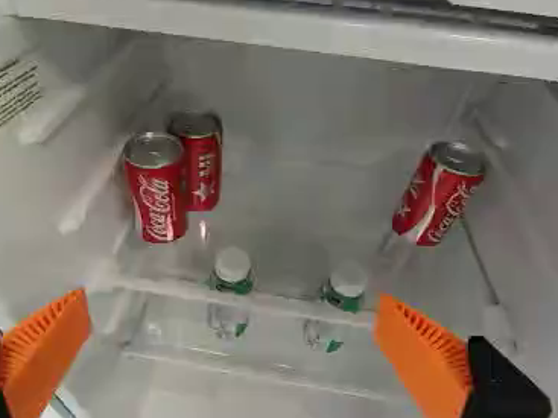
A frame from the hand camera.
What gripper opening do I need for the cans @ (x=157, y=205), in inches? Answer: About 2 in, judging by the image.
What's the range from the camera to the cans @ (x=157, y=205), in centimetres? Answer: The cans @ (x=157, y=205) sits about 34 cm away.
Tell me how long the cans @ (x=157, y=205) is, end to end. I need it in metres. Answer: Roughly 0.11 m.
